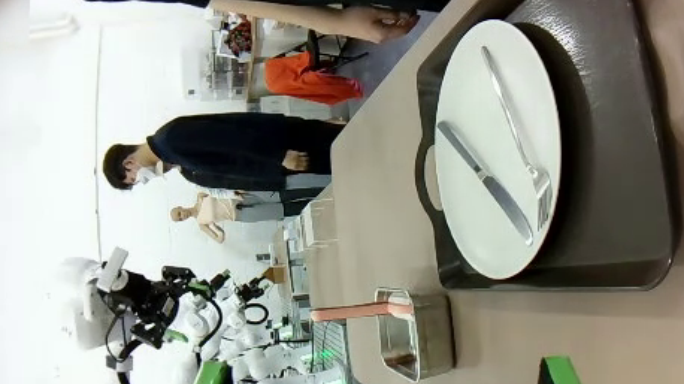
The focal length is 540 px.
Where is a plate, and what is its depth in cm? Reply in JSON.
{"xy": [486, 235], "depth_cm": 56.5}
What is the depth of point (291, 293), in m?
4.404
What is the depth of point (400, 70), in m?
0.824
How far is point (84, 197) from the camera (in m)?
3.915
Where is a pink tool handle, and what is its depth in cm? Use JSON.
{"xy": [366, 310], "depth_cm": 75.2}
